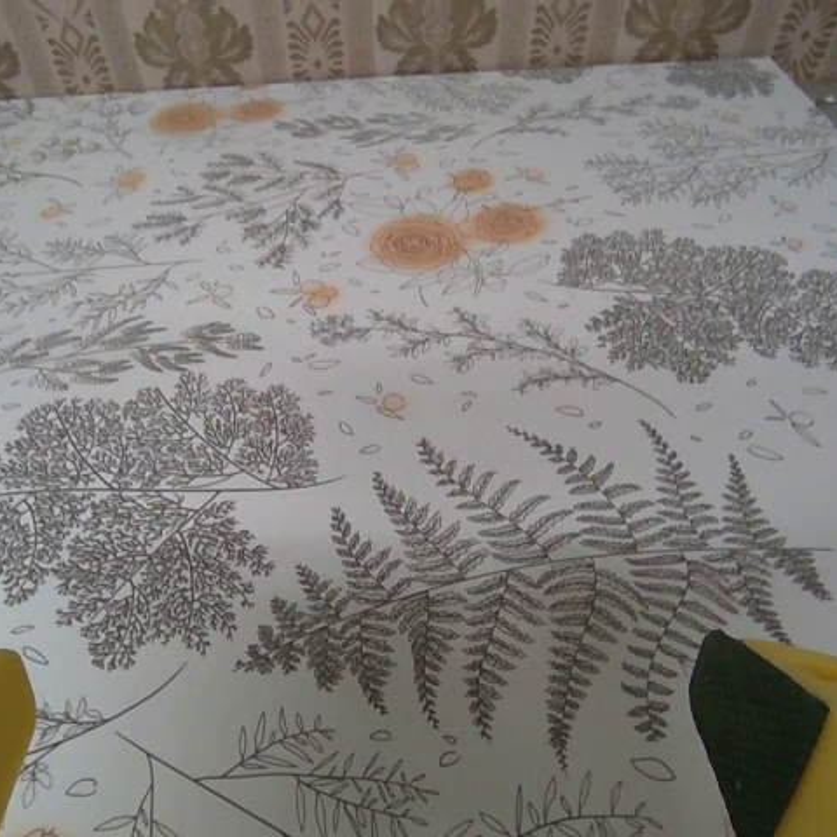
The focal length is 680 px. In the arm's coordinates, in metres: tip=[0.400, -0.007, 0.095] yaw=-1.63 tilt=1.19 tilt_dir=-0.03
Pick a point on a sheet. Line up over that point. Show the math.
Sheet: pixel (358, 428)
Spot straight below the gripper: (390, 821)
Offset right in the picture: about -0.006 m
Offset up in the picture: about 0.117 m
Picture right, in the arm's axes = (cos(yaw), sin(yaw)) = (cos(-1.63), sin(-1.63)) = (-0.059, -0.998)
Picture up, in the arm's axes = (-sin(yaw), cos(yaw)) = (0.998, -0.059)
Move = offset right * picture right + offset up * picture up = -0.006 * (-0.059, -0.998) + 0.117 * (0.998, -0.059) = (0.117, -0.001) m
New position = tip + move = (0.400, -0.007) + (0.117, -0.001) = (0.517, -0.008) m
Length of the move = sqrt(0.117^2 + (-0.001)^2) = 0.117 m
Lined up already (within 0.02 m)? 0.117 >= 0.02, so no
